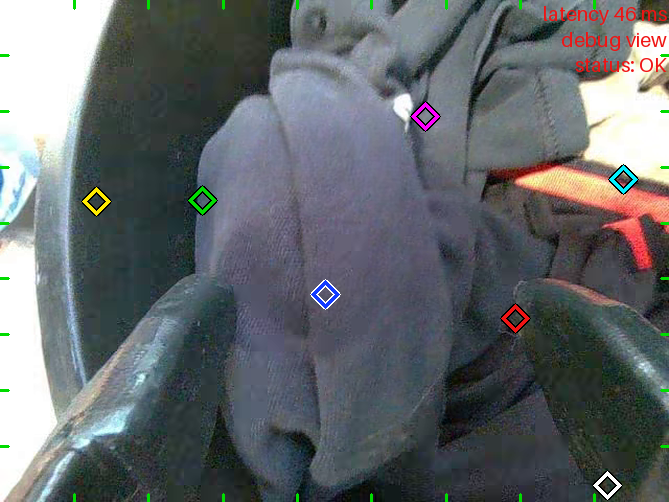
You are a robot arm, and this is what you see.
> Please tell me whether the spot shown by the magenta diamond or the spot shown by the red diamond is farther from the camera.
The spot shown by the magenta diamond, I'd say.
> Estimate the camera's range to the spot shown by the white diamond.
That's 69 millimetres.
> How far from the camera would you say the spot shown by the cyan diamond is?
That's 208 millimetres.
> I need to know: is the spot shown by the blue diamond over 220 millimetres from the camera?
no
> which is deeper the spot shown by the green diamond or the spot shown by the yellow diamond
Looks like the spot shown by the green diamond.
